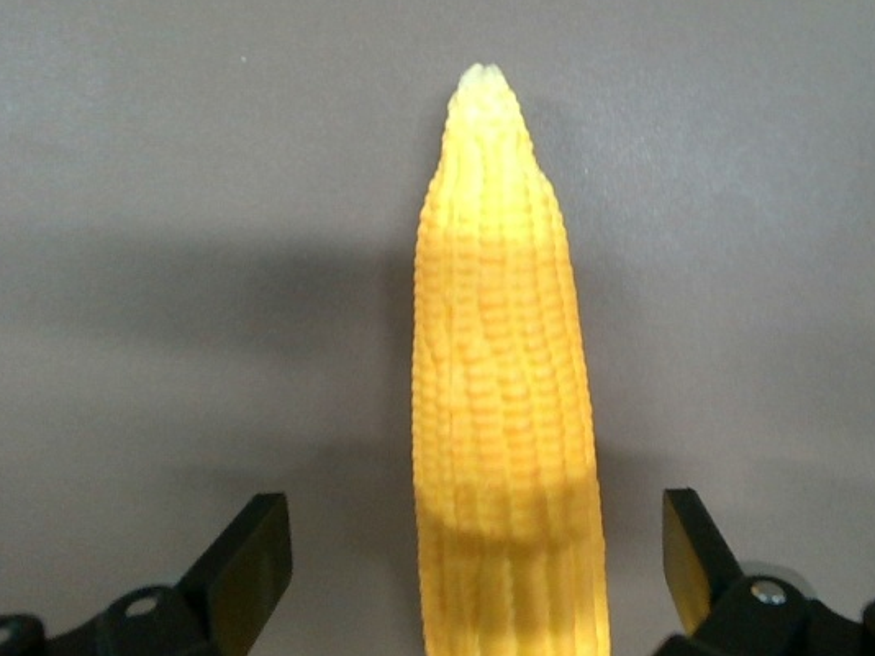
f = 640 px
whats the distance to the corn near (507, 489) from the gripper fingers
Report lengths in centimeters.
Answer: 2.2 centimeters
